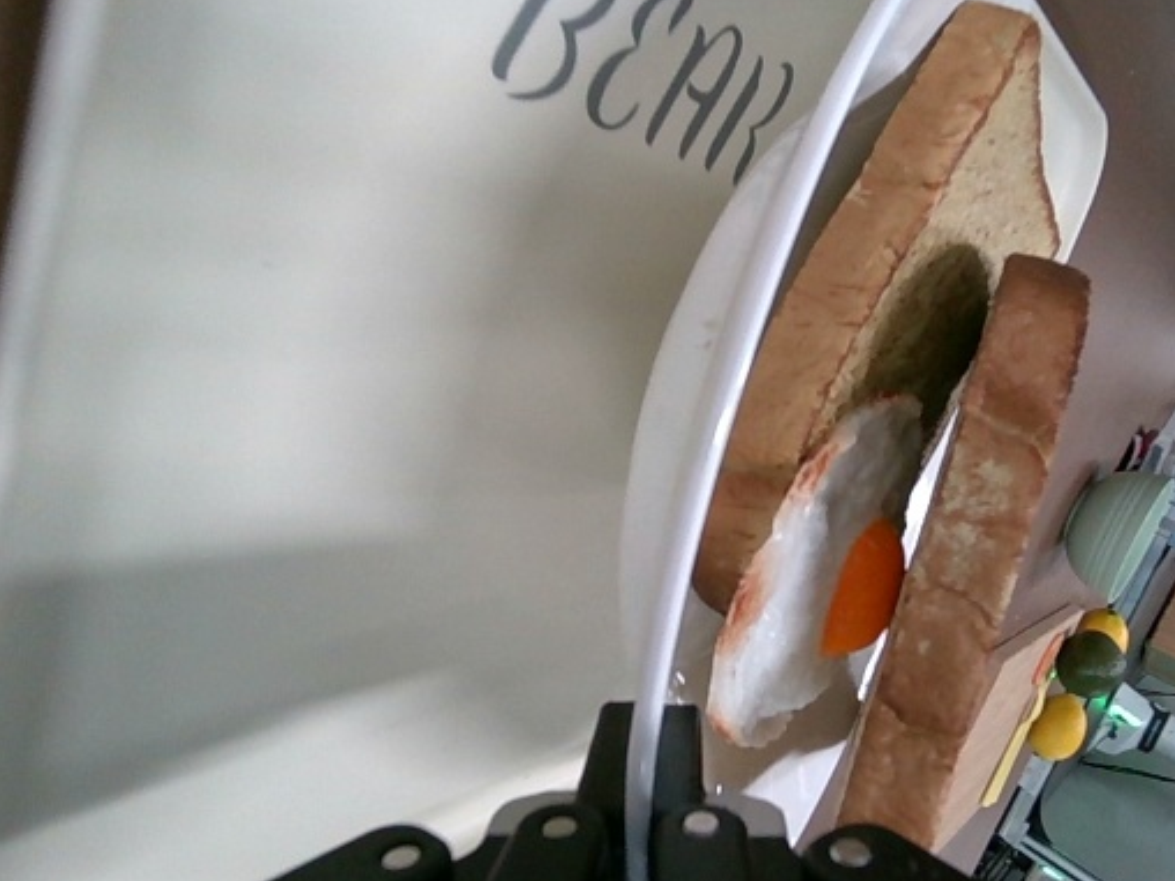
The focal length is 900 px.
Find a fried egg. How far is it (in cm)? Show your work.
Pixel: (819, 590)
Edges: (738, 744), (919, 405)
Apparent size = √((919 − 738)² + (744 − 405)²) = 384 px
Physical size ≈ 8.2 cm
Depth = focal length × physical size ÷ apparent size = 900 × 8.2 ÷ 384 = 19.2 cm
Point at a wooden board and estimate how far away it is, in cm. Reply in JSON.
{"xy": [1014, 660], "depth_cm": 76.3}
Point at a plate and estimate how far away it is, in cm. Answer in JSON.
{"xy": [803, 176], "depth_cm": 13.0}
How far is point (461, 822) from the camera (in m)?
0.24
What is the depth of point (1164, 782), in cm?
243.0
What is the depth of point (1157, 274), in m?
0.69
